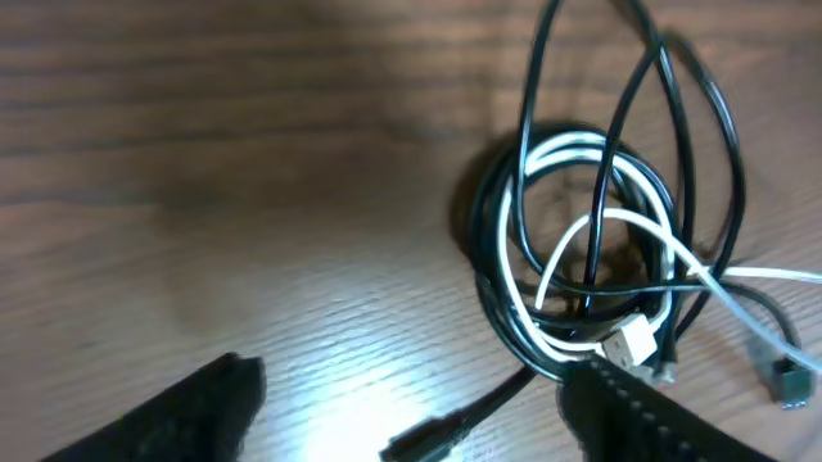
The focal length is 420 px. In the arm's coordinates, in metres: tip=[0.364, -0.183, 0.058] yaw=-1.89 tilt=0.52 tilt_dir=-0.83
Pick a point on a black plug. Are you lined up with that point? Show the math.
Black plug: at (791, 376)
Where the gripper would land: (364, 319)
Gap right in the picture ≈ 0.210 m
Gap up in the picture ≈ -0.037 m
Picture right, in the arm's axes = (cos(yaw), sin(yaw)) = (cos(-1.89), sin(-1.89)) = (-0.314, -0.949)
Picture up, in the arm's axes = (-sin(yaw), cos(yaw)) = (0.949, -0.314)
Move = gap right · picture right + gap up · picture up = 0.210 · (-0.314, -0.949) + (-0.037) · (0.949, -0.314) = (-0.101, -0.188) m
New position = tip + move = (0.364, -0.183) + (-0.101, -0.188) = (0.263, -0.371) m
Distance to move = √((-0.101)² + (-0.188)²) = 0.213 m
Lined up (within 0.02 m)? 0.213 ≥ 0.02, so no
